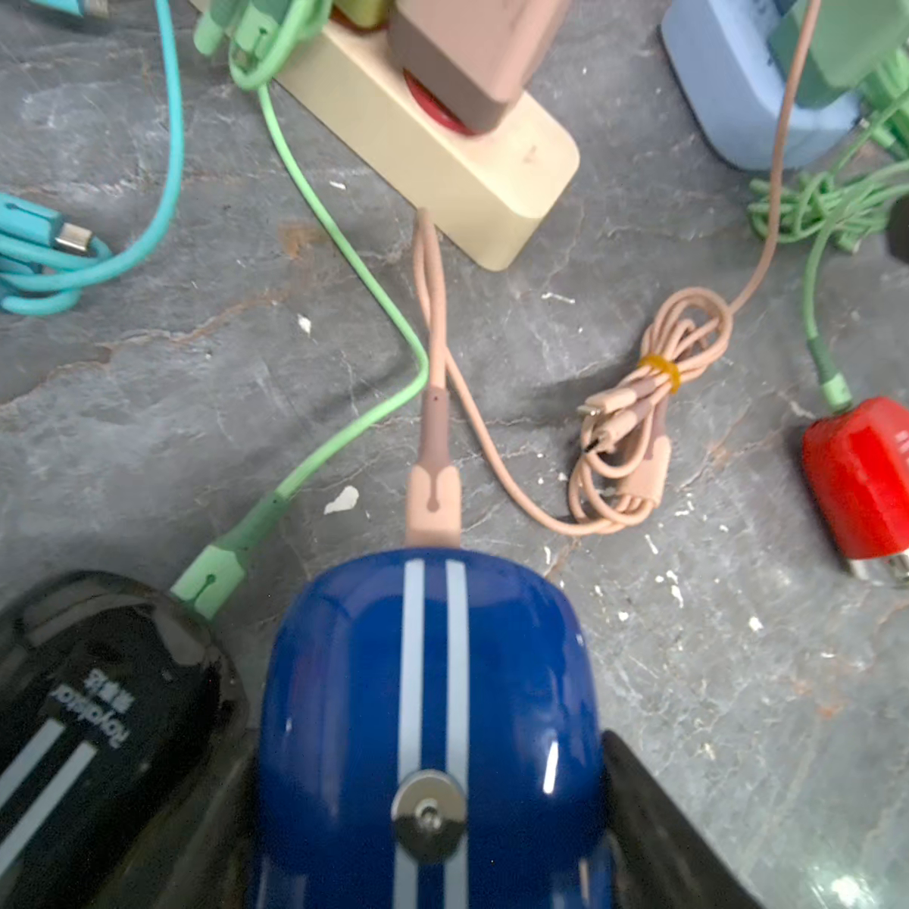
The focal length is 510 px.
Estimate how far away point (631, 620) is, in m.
0.178
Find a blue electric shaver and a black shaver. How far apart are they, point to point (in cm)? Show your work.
Blue electric shaver: pixel (429, 678), depth ≈ 7.4 cm
Black shaver: pixel (23, 725), depth ≈ 9.0 cm
Difference across the image ≈ 7.3 cm
Depth difference = 9.0 - 7.4 = 1.6 cm
Distance = sqrt(difference across the image^2 + depth difference^2) = sqrt(7.3^2 + 1.6^2) = 7.5 cm
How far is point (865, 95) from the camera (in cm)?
26.4
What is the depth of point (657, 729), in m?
0.172
